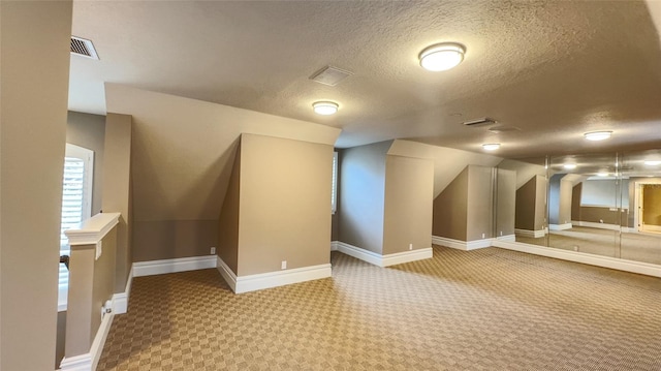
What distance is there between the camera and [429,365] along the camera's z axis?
8.16ft

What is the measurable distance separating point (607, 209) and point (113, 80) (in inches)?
366

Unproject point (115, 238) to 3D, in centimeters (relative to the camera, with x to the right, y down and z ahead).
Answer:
(-245, 60, 322)

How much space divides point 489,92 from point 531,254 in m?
6.02

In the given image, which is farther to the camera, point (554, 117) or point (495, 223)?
point (495, 223)

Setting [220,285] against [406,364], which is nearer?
[406,364]

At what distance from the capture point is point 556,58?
2053mm

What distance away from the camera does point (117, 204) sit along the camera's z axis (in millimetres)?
3268

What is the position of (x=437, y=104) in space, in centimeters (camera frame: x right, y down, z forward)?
(121, -91, 321)

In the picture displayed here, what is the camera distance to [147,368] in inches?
93.0

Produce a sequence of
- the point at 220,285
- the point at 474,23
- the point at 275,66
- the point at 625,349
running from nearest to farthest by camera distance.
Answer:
the point at 474,23 → the point at 275,66 → the point at 625,349 → the point at 220,285

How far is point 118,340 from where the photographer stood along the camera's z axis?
275 cm

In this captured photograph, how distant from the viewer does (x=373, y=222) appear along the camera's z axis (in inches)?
225

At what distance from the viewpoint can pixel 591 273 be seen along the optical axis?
216 inches

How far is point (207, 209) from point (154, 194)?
86 cm

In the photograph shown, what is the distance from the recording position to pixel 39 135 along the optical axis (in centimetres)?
86

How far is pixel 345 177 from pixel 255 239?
2.94 m

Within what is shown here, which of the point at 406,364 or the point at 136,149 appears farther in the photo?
the point at 136,149

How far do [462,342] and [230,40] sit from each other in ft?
11.1

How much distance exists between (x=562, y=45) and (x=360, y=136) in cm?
344

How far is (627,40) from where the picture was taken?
179 centimetres

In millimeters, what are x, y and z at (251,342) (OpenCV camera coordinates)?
(-771, 1531, 2764)

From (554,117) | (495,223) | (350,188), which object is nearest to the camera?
(554,117)
